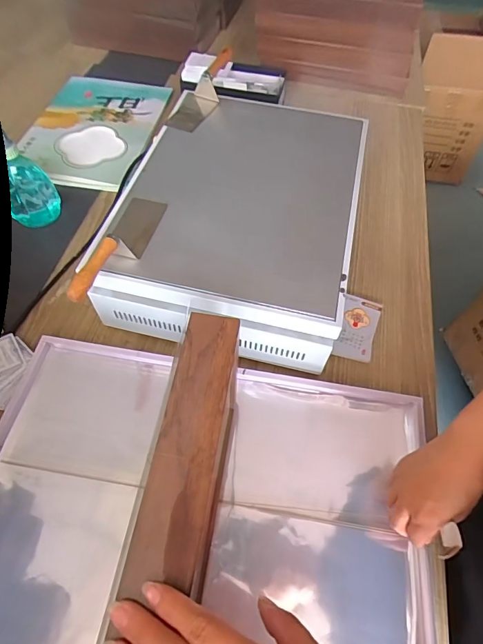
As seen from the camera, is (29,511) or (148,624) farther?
(29,511)

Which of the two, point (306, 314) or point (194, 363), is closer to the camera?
point (194, 363)

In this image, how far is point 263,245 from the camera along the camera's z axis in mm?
501

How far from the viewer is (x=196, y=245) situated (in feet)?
1.639

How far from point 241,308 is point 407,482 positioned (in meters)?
0.246

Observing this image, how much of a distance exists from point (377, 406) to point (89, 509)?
366 millimetres

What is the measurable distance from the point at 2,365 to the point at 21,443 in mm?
110

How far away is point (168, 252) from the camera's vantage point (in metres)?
0.486

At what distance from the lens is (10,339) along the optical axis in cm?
53.3

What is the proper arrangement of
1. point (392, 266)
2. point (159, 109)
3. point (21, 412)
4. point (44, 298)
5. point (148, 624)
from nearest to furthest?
point (148, 624) < point (21, 412) < point (44, 298) < point (392, 266) < point (159, 109)

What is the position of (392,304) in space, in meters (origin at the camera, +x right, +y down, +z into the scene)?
(0.236, -0.027, 0.616)

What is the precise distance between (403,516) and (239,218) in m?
0.387

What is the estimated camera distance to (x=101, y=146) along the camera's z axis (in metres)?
0.758

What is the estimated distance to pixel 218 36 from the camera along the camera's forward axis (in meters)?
1.043

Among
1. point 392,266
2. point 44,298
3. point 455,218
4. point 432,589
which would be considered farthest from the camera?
point 455,218

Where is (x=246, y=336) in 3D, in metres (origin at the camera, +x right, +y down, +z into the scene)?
(0.007, 0.019, 0.507)

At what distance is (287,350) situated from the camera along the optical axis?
1.666ft

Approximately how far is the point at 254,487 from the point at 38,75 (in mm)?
1110

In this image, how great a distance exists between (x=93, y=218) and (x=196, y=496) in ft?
1.821

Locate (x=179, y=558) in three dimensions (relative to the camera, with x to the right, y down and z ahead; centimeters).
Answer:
(-4.0, 15.1, 25.2)

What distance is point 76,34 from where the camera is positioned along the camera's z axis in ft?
3.221

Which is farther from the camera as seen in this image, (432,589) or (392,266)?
(392,266)

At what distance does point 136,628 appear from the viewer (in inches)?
8.82
